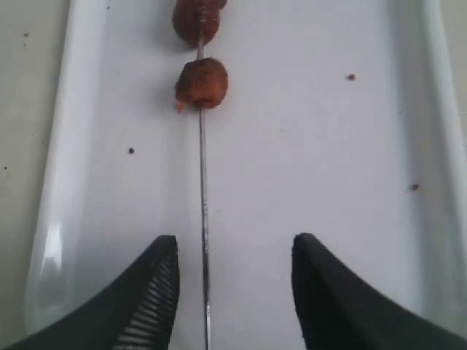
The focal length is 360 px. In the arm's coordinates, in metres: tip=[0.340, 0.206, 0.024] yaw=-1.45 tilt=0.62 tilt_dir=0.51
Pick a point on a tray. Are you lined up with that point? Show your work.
Tray: at (318, 152)
Spot straight below the gripper: (258, 256)
Gap right in the image ≈ 0.028 m
Gap up in the image ≈ 0.047 m
Image right, in the arm's axes = (cos(yaw), sin(yaw)) = (cos(-1.45), sin(-1.45)) = (0.121, -0.993)
Image up, in the arm's axes = (-sin(yaw), cos(yaw)) = (0.993, 0.121)
Move = gap right × image right + gap up × image up = 0.028 × (0.121, -0.993) + 0.047 × (0.993, 0.121) = (0.050, -0.022) m
Target = tip + move = (0.340, 0.206) + (0.050, -0.022) = (0.390, 0.184) m
Distance to move = √(0.050² + (-0.022)²) = 0.055 m
Lined up (within 0.02 m)? 0.055 ≥ 0.02, so no
